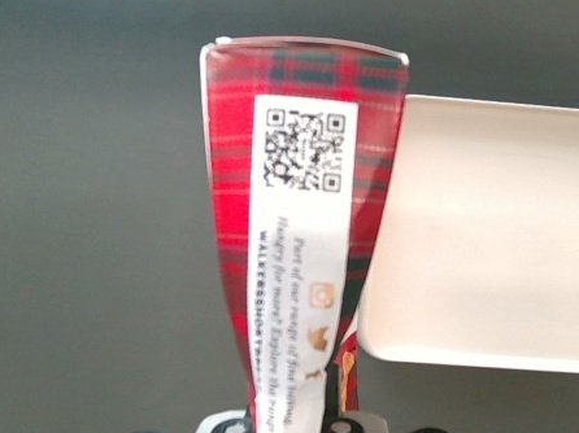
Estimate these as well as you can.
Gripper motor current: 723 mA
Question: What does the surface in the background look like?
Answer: plain dark grey

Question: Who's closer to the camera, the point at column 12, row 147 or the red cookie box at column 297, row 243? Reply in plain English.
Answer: Weighing the point at column 12, row 147 against the red cookie box at column 297, row 243 for camera distance, the nearer is the red cookie box at column 297, row 243.

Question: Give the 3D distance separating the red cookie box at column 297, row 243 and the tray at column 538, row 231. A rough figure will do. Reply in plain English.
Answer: The distance of the red cookie box at column 297, row 243 from the tray at column 538, row 231 is about 463 millimetres.

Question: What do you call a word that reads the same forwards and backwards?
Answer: a palindrome

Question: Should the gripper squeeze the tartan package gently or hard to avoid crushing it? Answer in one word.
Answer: Gently

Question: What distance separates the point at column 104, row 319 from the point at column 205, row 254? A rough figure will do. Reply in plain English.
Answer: The real-world distance between the point at column 104, row 319 and the point at column 205, row 254 is approximately 121 millimetres.

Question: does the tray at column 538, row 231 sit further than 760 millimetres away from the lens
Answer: Nope

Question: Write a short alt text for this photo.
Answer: Gripper holding a red tartan package near a pale tray

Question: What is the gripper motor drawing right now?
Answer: 723 mA

